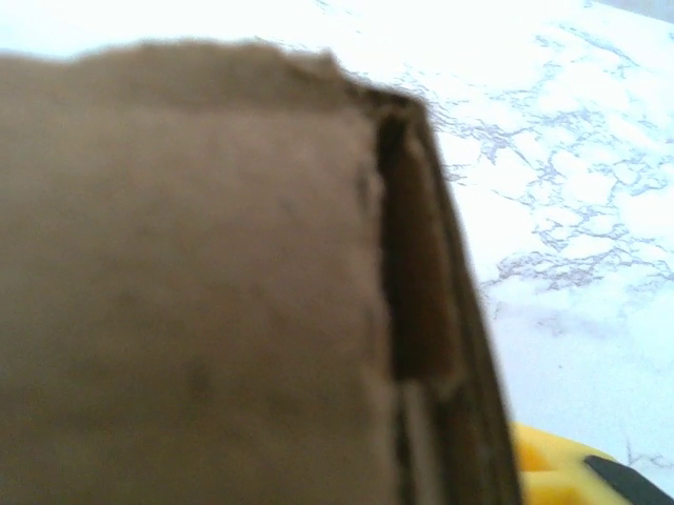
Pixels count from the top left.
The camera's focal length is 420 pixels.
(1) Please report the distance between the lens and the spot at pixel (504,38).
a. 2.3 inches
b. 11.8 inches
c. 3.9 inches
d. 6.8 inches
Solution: b.
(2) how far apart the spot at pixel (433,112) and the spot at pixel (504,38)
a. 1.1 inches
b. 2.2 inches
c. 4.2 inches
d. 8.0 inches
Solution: c.
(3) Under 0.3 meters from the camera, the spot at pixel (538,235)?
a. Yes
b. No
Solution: a.
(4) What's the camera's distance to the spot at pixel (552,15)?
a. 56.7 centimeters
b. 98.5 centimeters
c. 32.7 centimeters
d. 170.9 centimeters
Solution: c.
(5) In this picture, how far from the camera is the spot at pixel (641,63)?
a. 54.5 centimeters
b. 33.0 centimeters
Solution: b.
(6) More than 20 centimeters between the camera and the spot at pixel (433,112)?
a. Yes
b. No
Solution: a.
